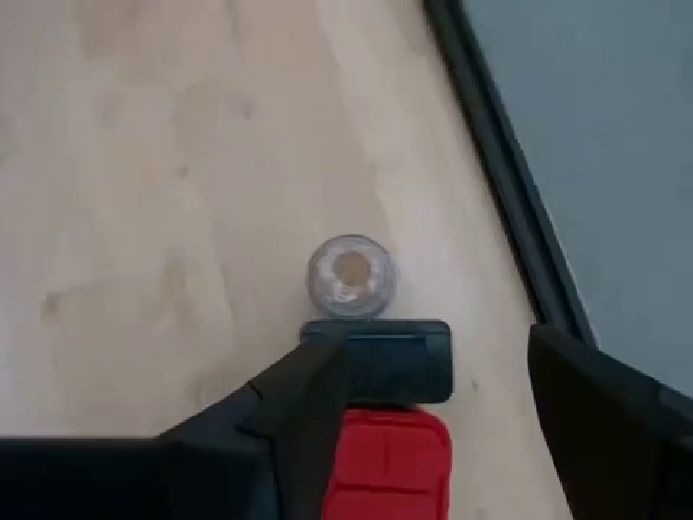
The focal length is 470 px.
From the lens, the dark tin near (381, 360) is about 0.174 m away.
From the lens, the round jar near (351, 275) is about 0.205 m away.
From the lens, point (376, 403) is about 0.173 m away.
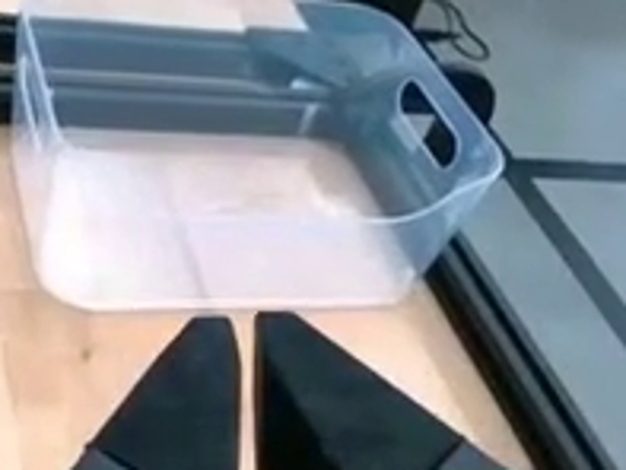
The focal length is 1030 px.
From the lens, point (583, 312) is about 2.035 m away.
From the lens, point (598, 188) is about 2.411 m away.
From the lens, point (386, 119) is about 0.538 m away.
